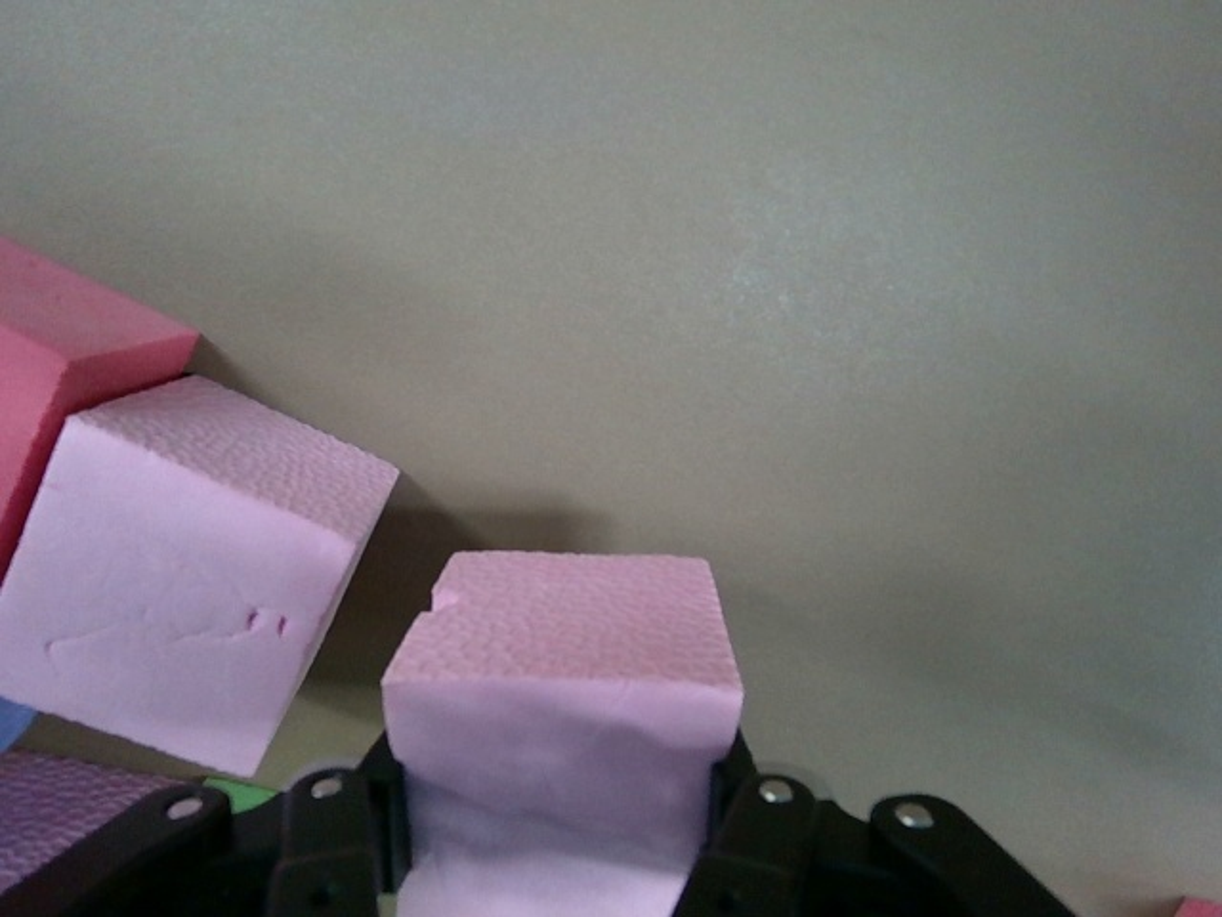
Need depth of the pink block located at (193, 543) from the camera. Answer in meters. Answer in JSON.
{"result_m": 0.15}

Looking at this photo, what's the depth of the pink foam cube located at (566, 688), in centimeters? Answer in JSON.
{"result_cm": 12}

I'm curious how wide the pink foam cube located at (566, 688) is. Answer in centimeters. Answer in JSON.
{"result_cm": 6}

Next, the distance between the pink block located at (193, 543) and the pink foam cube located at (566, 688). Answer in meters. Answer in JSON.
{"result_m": 0.09}

